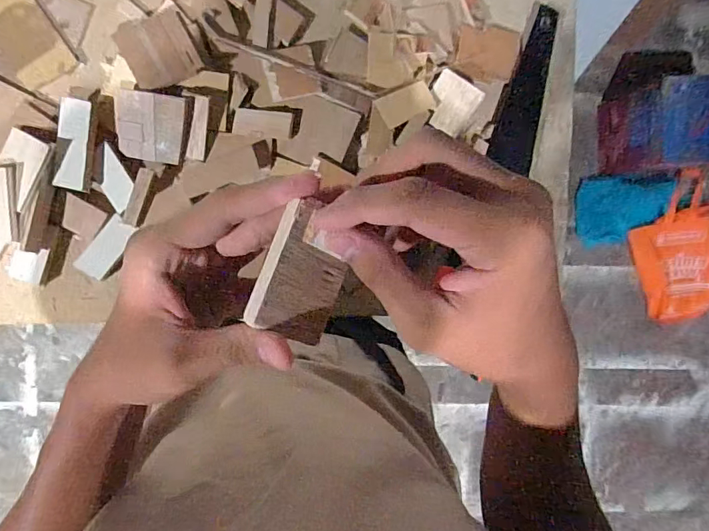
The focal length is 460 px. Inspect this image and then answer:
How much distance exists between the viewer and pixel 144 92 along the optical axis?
0.533 m

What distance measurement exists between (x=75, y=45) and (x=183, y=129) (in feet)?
0.578

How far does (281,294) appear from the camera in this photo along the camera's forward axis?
210 mm

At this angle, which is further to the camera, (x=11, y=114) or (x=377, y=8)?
(x=377, y=8)

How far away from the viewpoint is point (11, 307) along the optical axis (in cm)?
55.4

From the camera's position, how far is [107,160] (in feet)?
1.825

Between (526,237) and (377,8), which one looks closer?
(526,237)

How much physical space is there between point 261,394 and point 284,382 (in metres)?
0.025

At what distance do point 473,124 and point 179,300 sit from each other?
56.0 cm

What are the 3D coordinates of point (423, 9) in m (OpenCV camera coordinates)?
(0.093, -0.350, 0.639)

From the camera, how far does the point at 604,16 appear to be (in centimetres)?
121.7

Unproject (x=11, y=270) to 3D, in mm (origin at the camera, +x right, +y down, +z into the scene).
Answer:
(-420, 6, 534)

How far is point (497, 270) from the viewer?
0.186 metres

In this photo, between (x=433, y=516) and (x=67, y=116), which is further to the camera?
(x=67, y=116)

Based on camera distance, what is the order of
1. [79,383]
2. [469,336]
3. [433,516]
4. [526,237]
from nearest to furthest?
[526,237]
[469,336]
[79,383]
[433,516]

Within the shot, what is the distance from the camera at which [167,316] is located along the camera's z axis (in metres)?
0.220

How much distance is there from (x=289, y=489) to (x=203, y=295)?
0.119 m

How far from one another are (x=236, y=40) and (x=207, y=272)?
45.2 centimetres

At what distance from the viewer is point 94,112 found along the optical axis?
1.800ft

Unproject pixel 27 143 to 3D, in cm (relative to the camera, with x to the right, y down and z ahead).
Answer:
(-39.1, -14.6, 52.4)

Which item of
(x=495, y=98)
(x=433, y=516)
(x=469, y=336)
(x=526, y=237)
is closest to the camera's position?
(x=526, y=237)

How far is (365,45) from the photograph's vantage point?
605 mm

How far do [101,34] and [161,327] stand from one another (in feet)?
1.714
